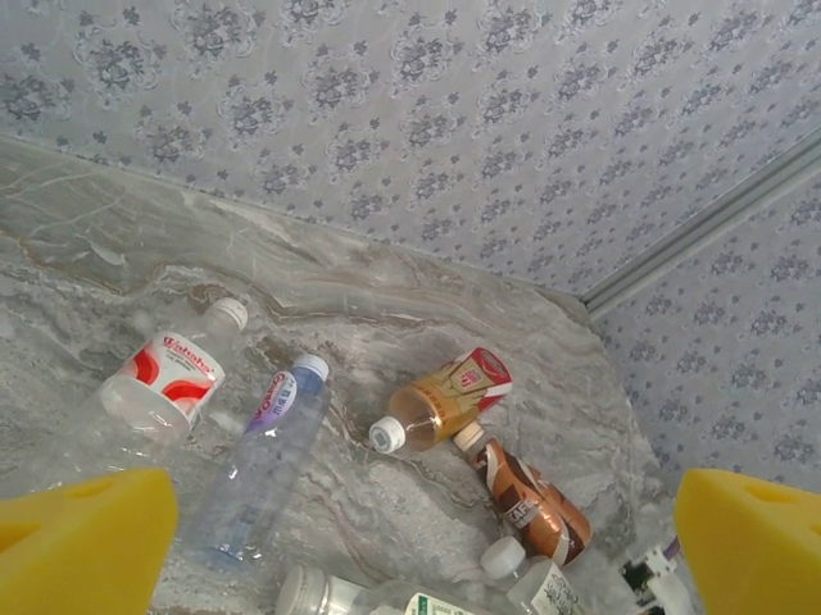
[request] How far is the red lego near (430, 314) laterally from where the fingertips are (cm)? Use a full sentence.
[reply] I don't see the red lego anywhere in the frame.
[request] Locate the bluish bottle and estimate the distance from the camera (cm).
[reply] (263, 468), 37.3 centimetres
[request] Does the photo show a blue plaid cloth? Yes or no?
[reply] no
